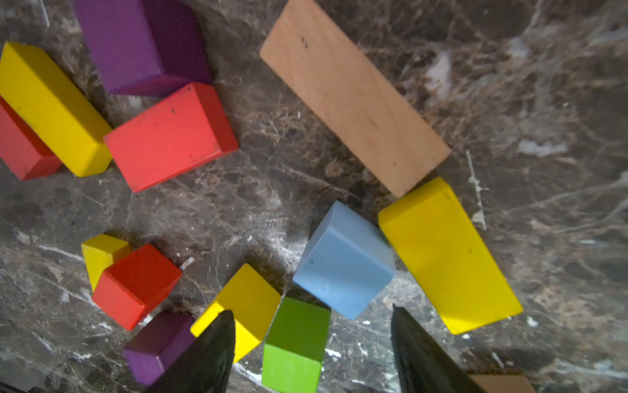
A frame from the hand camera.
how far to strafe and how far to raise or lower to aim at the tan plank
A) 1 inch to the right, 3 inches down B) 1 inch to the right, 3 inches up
B
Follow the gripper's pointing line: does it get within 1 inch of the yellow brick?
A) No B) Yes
A
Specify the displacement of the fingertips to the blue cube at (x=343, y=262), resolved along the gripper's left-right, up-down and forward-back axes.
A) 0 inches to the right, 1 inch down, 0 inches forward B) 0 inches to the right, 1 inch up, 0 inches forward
B
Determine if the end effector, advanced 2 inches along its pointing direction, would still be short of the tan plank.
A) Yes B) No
B
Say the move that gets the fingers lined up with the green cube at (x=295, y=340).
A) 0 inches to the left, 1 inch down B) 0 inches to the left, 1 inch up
A
